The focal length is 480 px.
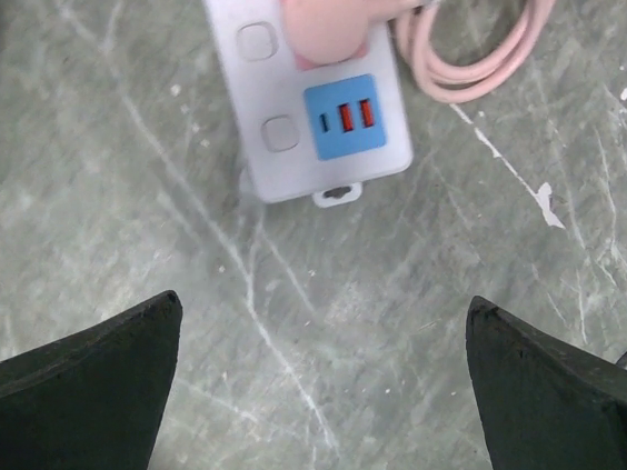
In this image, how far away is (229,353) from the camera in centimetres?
27.4

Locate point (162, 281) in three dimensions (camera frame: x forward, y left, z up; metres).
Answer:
(0.262, 0.081, -0.025)

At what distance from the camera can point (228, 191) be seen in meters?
0.26

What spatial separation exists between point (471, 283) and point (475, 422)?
95mm

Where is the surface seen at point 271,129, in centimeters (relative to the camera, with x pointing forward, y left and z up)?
(22.7, 1.9, 4.9)

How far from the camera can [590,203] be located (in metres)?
0.29

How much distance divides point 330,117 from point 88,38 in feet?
0.41

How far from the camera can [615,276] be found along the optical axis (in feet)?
1.00

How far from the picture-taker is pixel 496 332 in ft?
0.38

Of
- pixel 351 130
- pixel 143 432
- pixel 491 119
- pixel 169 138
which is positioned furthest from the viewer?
pixel 491 119

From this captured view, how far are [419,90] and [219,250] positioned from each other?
0.14m

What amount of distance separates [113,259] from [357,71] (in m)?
0.16

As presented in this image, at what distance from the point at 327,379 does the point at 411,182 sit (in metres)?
0.13

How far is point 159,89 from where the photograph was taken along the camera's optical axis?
0.809ft

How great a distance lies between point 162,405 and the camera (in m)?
0.14

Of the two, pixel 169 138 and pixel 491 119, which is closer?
pixel 169 138

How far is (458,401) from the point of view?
30.1 cm

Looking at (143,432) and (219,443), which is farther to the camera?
(219,443)

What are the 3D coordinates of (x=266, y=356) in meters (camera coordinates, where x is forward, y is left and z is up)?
(0.277, 0.027, -0.070)

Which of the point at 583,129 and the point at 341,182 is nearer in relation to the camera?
the point at 341,182

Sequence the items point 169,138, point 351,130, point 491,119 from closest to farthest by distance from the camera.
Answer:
1. point 351,130
2. point 169,138
3. point 491,119

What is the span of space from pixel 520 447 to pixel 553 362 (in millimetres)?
23

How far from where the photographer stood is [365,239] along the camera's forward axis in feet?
0.90
